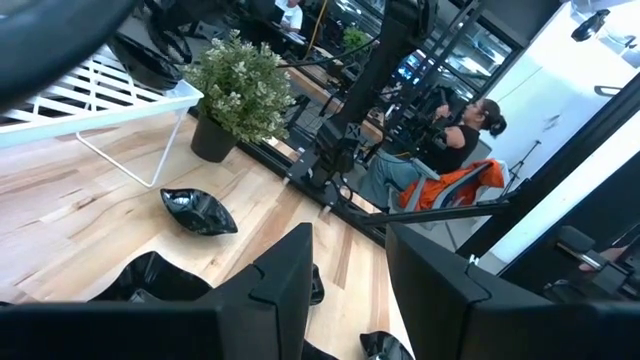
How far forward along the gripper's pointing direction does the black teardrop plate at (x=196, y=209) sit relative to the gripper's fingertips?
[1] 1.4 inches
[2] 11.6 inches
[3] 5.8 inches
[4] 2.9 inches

[2] 11.6 inches

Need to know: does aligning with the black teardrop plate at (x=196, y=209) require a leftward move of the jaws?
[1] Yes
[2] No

[1] Yes

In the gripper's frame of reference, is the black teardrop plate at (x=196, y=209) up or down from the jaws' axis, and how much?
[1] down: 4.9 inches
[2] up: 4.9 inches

[1] down: 4.9 inches

